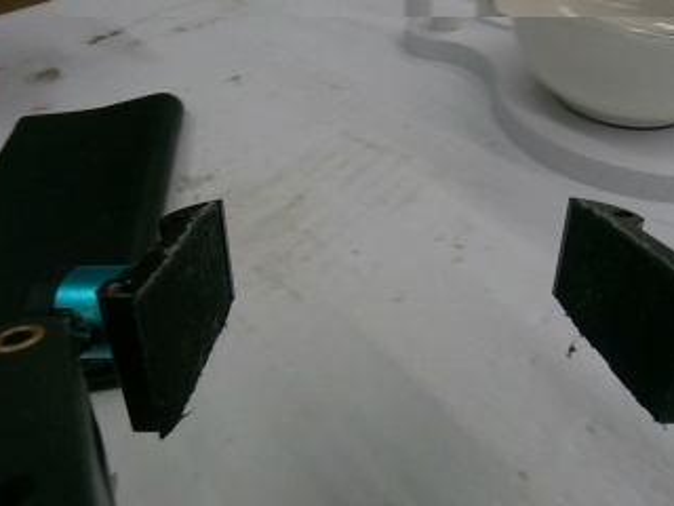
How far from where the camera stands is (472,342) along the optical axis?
0.167m

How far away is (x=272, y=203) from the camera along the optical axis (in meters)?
0.233

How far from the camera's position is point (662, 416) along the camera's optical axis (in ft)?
0.252

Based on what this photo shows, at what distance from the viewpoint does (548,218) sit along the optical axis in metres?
0.206

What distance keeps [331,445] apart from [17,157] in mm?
232

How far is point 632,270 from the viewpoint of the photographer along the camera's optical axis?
3.27 inches

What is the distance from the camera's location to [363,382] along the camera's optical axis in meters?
0.161

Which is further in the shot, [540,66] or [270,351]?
[540,66]

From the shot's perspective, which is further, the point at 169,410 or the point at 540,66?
the point at 540,66

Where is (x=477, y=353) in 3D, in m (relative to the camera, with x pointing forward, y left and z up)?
(0.164, -0.051, -0.036)

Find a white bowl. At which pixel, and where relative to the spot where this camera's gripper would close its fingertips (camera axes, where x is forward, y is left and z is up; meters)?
(647, 60), offset (0.067, -0.112, 0.085)

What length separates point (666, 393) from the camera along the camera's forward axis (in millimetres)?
75

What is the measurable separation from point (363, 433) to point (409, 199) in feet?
0.383

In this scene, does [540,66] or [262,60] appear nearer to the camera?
[540,66]

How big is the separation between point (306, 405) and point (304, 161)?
14.1cm

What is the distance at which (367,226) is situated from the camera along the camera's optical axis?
0.215m

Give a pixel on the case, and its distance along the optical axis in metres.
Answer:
(49, 201), 0.227 metres

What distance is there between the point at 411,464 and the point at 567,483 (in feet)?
0.151

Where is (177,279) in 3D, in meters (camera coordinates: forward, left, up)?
(0.085, 0.029, -0.005)
